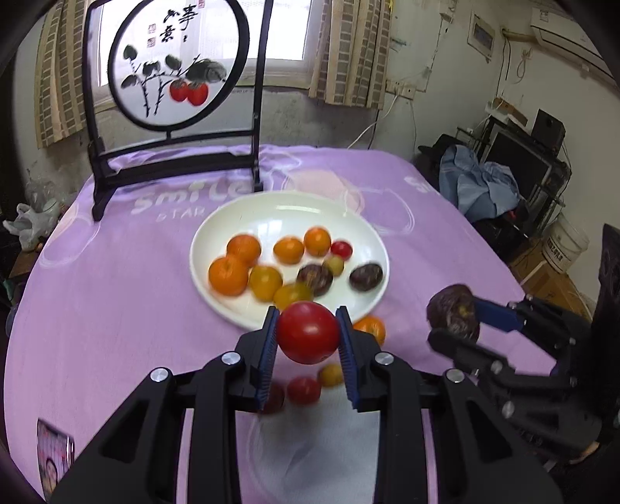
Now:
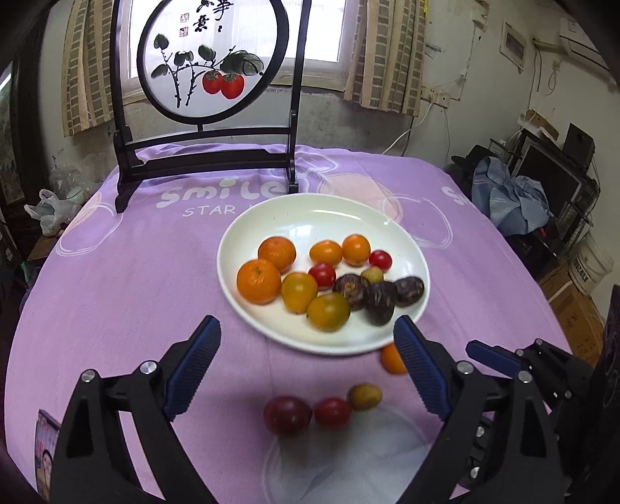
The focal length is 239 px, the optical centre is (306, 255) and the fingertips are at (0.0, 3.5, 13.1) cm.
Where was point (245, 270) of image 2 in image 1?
[215, 266]
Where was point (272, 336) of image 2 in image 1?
[243, 325]
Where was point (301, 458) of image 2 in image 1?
[280, 436]
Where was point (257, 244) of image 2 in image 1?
[225, 242]
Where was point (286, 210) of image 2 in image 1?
[251, 209]
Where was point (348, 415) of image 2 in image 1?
[318, 392]
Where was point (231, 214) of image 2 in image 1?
[201, 215]
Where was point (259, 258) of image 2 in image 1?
[227, 254]
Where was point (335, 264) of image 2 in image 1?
[298, 256]
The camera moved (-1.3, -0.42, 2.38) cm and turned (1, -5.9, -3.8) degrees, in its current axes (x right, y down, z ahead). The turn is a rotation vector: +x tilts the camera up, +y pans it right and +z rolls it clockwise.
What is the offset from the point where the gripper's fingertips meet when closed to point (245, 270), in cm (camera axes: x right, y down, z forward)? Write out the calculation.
In image 1: (215, 266)
Lens distortion: small
Corrected for the turn = (215, 266) rotated by (-1, 5.9, 3.8) degrees = (241, 265)
Disparity in y = 265 - 270 = -5 px, too small to triangulate
Estimated depth ≈ 23.1 cm
Right of the camera ≈ -6.1 cm
Down from the camera ≈ 1.5 cm
Offset = (right, down, depth) - fingertips = (-6.1, 1.5, 23.1) - (0.0, 3.5, 13.1) = (-6.1, -2.0, 10.0) cm
Is that point where the fingertips would close? no
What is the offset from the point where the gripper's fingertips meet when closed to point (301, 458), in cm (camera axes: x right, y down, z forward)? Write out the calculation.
In image 1: (280, 436)
Lens distortion: too large to triangulate
Estimated depth ≈ 14.7 cm
Right of the camera ≈ -0.4 cm
Down from the camera ≈ 17.1 cm
Offset = (right, down, depth) - fingertips = (-0.4, 17.1, 14.7) - (0.0, 3.5, 13.1) = (-0.4, 13.6, 1.6) cm
Is that point where the fingertips would close? no
